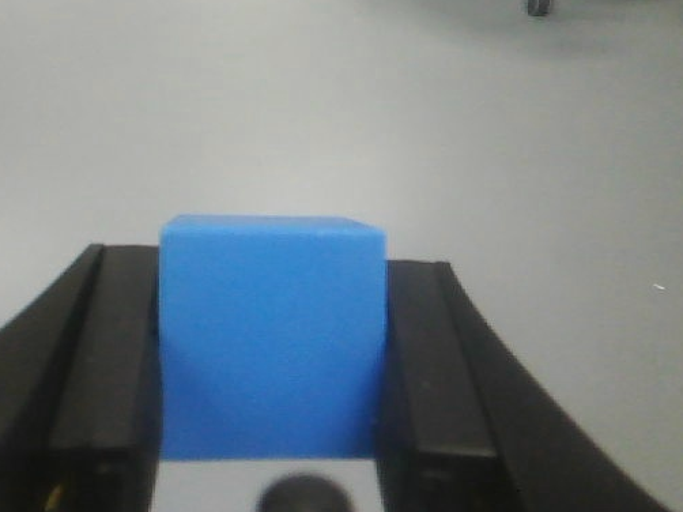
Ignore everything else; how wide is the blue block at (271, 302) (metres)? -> 0.038 metres
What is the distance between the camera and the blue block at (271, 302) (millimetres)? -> 114 millimetres
